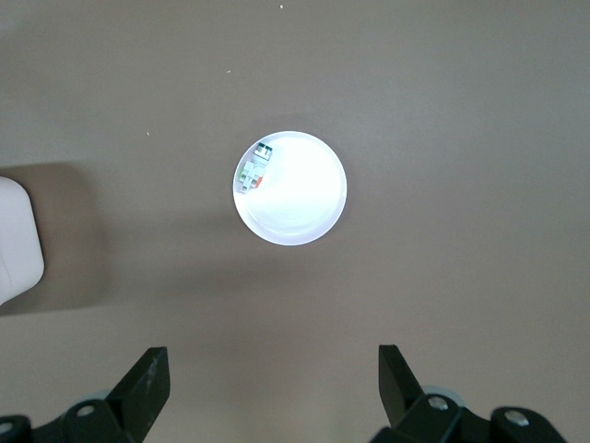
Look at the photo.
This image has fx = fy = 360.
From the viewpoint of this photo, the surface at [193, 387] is 65 centimetres away.
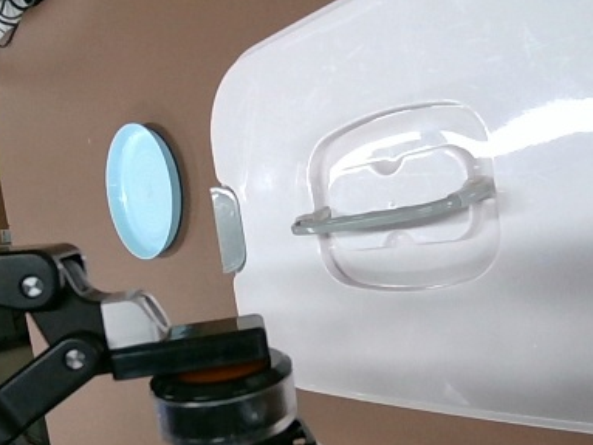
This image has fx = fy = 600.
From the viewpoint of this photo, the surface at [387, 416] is 56 centimetres away.
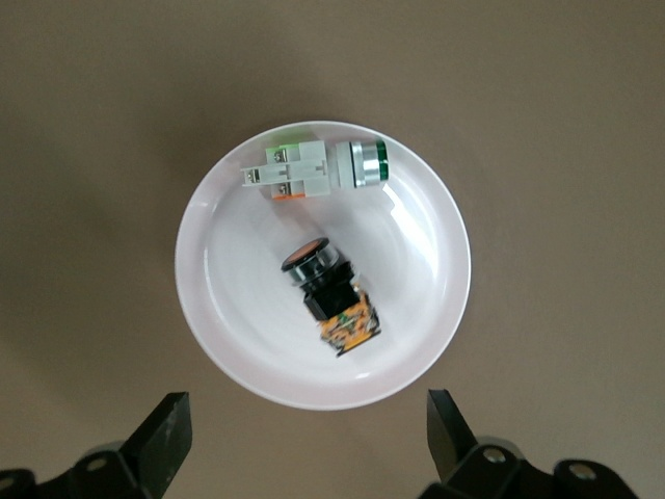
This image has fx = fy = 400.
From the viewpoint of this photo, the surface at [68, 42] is 25 centimetres away.
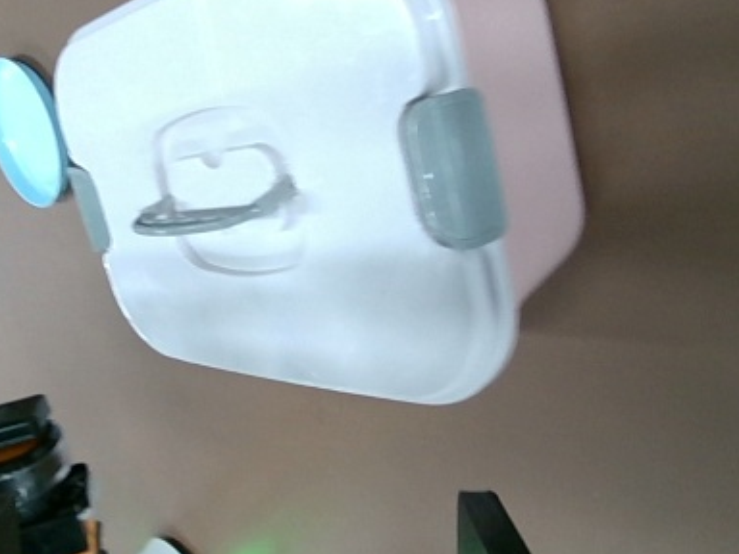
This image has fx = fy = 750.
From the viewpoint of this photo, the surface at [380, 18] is 30 centimetres away.
